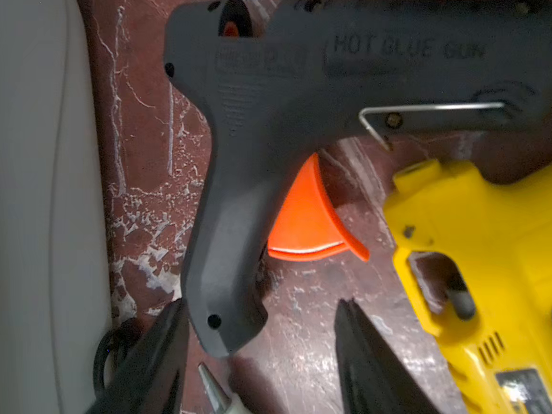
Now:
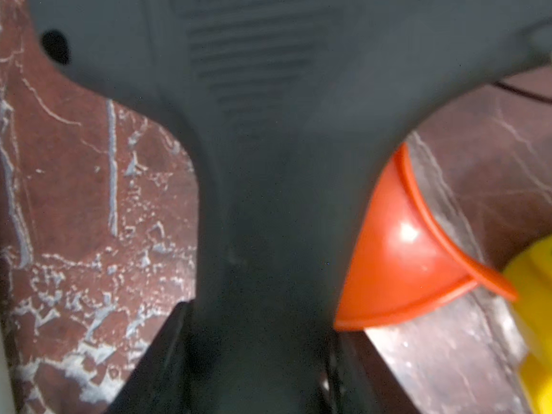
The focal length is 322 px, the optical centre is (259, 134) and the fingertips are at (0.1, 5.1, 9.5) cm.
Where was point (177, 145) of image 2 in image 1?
[205, 119]
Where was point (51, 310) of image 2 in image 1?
[133, 224]
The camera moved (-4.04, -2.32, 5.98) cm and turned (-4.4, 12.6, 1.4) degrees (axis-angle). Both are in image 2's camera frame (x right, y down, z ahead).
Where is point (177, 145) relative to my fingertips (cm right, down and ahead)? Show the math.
Match in image 1: (205, 119)
Lens distortion: small
Corrected for the turn = (205, 119) rotated by (4.4, -12.6, -1.4) degrees = (127, 95)
Parallax in x = 127 - 177 = -50 px
Pixels from centre = 127 - 259 = -132 px
Depth = (focal length * move right - pixels from centre * move ahead) / parallax = (322 * (-4.04) - (-132) * 5.98) / (-50) = (-1300.88 - (-789.36)) / (-50) = -511.52 / (-50) = 10.2 cm
Right of the camera = (x - centre x) * depth / focal length = (177 - 259) * 10.2 / 322 = -2.6 cm
Down from the camera = (y - centre y) * depth / focal length = (145 - 134) * 10.2 / 322 = 0.3 cm
Offset = (right, down, depth) - fingertips = (-2.6, 0.3, 10.2) - (0.1, 5.1, 9.5) = (-2.7, -4.8, 0.7) cm
Between the fingers? no
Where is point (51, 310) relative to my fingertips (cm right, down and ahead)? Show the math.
Match in image 1: (133, 224)
Lens distortion: small
Corrected for the turn = (133, 224) rotated by (4.4, -12.6, -1.4) degrees = (48, 211)
Parallax in y = 211 - 310 = -99 px
Pixels from centre = 211 - 134 = 77 px
Depth = (focal length * move down - pixels from centre * move ahead) / parallax = (322 * (-2.32) - 77 * 5.98) / (-99) = (-747.04 - 460.46) / (-99) = -1207.5 / (-99) = 12.2 cm
Right of the camera ~ -7.9 cm
Down from the camera ~ 6.2 cm
Offset = (right, down, depth) - fingertips = (-7.9, 6.2, 12.2) - (0.1, 5.1, 9.5) = (-8.0, 1.1, 2.7) cm
Between the fingers? no
